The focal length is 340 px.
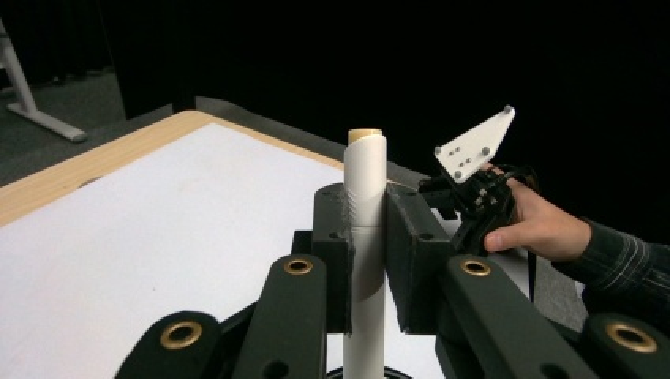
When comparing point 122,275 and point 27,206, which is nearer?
point 122,275

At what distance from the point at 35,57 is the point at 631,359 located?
2.611 metres

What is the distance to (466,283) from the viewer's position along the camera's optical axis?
66mm

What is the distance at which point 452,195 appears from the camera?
36.8 cm

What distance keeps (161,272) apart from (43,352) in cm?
9.7

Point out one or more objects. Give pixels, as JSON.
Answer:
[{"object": "rod", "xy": [364, 153]}]

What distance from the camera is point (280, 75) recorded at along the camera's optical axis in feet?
3.312

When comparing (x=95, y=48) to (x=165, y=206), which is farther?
(x=95, y=48)

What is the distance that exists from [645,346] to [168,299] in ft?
1.052

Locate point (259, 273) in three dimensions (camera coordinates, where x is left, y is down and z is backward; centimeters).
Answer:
(7.2, 8.4, -33.6)

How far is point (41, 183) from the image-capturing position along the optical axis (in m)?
0.418

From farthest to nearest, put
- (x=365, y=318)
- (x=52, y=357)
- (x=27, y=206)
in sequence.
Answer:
1. (x=27, y=206)
2. (x=52, y=357)
3. (x=365, y=318)

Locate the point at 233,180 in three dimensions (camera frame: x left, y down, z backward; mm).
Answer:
(131, -10, -449)

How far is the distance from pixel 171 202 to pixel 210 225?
0.203 feet

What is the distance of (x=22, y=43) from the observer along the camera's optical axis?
5.933 ft

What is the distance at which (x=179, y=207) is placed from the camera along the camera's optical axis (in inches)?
15.51

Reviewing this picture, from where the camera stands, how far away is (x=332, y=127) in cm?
97.3

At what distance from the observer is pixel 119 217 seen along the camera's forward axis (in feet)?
1.206
